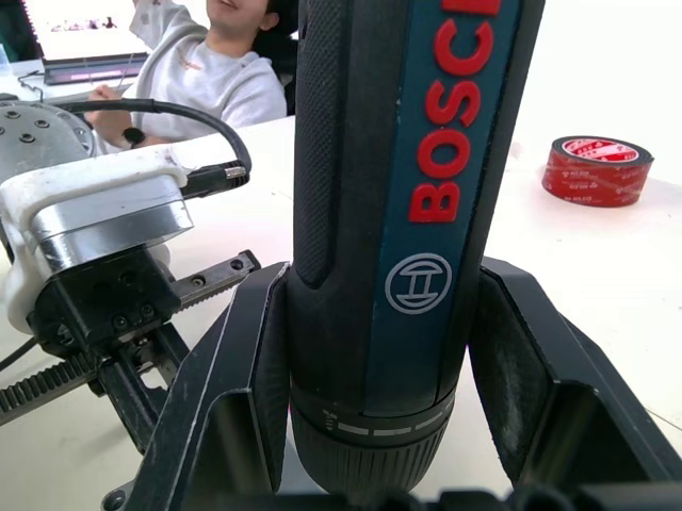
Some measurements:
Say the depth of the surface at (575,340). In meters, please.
I'd say 0.064 m.
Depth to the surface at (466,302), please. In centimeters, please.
7.4 cm or so.
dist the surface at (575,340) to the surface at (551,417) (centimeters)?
Close to 1.2 cm.
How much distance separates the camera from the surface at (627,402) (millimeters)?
Its depth is about 57 mm.
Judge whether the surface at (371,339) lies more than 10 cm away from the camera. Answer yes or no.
No
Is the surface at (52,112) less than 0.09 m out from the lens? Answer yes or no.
No
